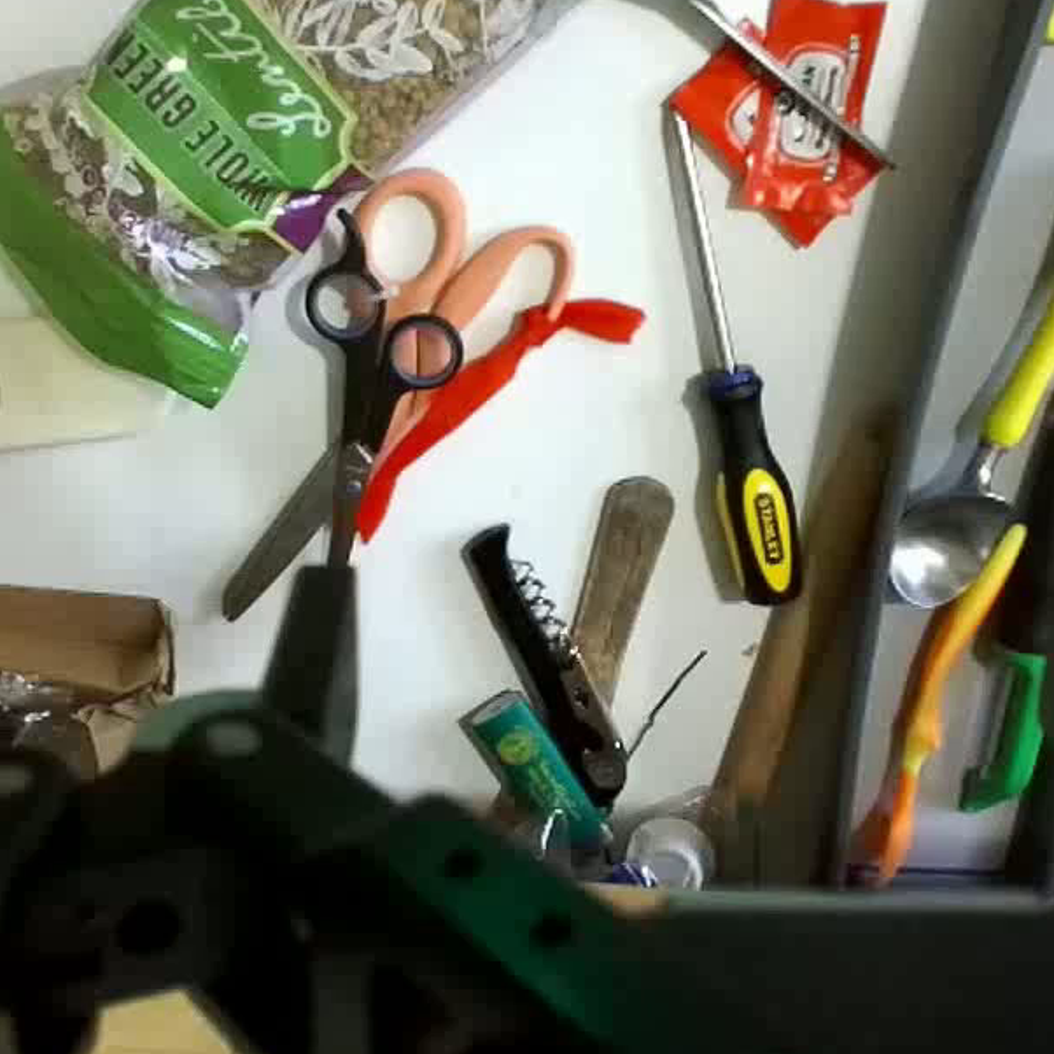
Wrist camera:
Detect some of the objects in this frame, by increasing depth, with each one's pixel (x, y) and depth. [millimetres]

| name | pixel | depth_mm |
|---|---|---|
| black scissors | [386, 361] | 466 |
| red packet | [723, 102] | 467 |
| orange-handled scissors | [452, 286] | 476 |
| yellow black screwdriver | [755, 503] | 495 |
| green battery | [505, 730] | 523 |

